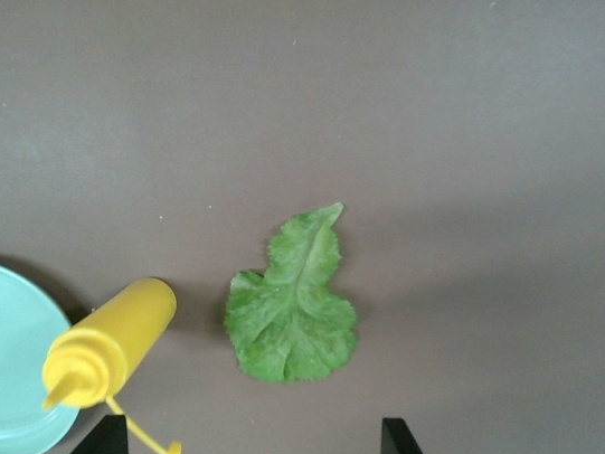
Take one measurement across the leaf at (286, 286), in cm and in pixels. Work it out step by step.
Physical size ≈ 13.6 cm
Edges: (280, 234), (297, 378)
Size in pixels = √((297 - 280)² + (378 - 234)²) = 145 px
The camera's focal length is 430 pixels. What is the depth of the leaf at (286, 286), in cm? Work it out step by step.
Depth = focal length · physical size / size in pixels = 430 · 13.6 / 145 = 40.3 cm
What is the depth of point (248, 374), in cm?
39.6
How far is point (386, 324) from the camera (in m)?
0.397
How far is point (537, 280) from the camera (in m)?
0.390
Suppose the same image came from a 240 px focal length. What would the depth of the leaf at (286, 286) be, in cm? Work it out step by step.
Depth = focal length · physical size / size in pixels = 240 · 13.6 / 145 = 22.5 cm
